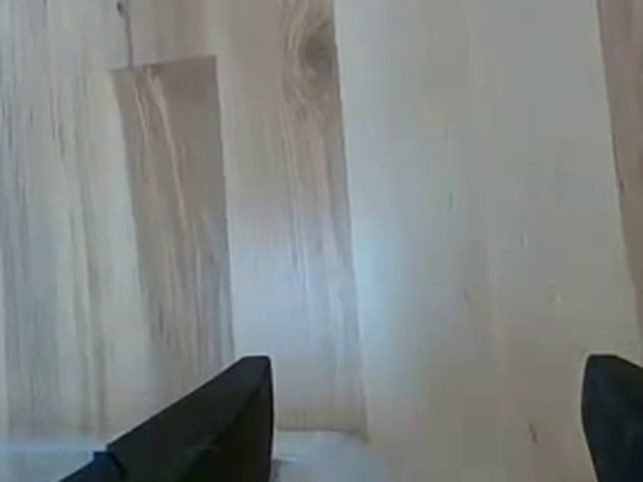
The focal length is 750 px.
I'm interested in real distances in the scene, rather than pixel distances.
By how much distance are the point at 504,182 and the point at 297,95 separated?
0.078 meters

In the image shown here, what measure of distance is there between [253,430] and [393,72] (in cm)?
18.7

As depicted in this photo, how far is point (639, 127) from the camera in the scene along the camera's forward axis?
0.237 metres

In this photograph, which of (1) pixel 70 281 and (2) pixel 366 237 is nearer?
(2) pixel 366 237

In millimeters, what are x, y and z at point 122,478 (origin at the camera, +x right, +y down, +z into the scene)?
(-18, 22, 69)

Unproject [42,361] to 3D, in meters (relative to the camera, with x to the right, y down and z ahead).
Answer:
(-0.101, 0.044, 0.275)

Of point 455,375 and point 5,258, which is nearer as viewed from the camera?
point 455,375

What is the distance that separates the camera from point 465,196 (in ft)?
0.811

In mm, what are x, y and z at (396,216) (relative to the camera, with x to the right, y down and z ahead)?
(26, -8, 251)

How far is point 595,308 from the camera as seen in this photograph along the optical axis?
234 millimetres

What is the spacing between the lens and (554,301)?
23.8cm

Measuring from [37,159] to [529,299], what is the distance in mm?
185

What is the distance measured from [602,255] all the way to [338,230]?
8.7cm

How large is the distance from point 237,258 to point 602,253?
0.123 metres

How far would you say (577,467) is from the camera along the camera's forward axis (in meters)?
0.231

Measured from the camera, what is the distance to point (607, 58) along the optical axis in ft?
0.791

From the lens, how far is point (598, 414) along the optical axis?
9.8cm

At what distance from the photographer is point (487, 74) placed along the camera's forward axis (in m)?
0.249

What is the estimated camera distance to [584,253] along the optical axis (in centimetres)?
23.7

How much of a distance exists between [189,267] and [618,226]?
0.146m
